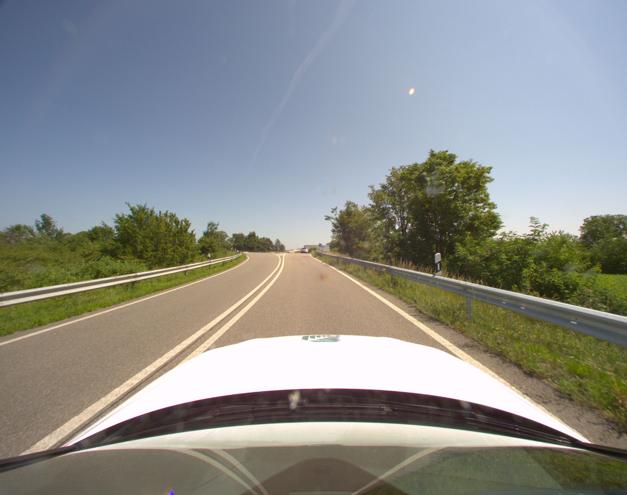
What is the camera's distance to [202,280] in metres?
12.3

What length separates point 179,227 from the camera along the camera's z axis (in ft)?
63.5

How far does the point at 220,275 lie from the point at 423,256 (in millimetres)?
13091

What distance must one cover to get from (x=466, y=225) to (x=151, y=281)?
1620 centimetres

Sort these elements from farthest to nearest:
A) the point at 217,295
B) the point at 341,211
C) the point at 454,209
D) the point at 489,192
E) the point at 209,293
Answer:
1. the point at 341,211
2. the point at 489,192
3. the point at 454,209
4. the point at 209,293
5. the point at 217,295

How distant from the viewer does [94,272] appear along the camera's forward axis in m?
11.2

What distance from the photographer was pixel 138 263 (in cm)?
1376

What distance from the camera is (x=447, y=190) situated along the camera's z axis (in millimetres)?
12827

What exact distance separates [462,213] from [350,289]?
9934mm

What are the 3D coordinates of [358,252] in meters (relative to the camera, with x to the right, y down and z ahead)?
(5.70, 0.93, 32.72)

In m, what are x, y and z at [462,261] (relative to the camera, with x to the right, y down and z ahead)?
(6.86, 0.71, 11.12)

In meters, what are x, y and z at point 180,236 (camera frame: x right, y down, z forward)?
(-10.81, -0.78, 18.48)

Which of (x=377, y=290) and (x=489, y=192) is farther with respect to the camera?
(x=489, y=192)

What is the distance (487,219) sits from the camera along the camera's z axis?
11.8 metres

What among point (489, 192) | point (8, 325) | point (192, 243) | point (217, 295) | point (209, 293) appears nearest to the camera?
point (8, 325)

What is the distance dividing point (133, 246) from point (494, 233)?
24.9m

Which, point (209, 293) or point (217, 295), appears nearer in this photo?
point (217, 295)

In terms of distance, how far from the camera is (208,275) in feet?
46.0

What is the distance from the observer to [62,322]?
5.56 meters

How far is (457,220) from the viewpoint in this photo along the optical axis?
12.3 metres

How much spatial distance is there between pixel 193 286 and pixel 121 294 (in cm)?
252

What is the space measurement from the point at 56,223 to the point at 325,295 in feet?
231

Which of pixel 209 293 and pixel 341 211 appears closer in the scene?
pixel 209 293
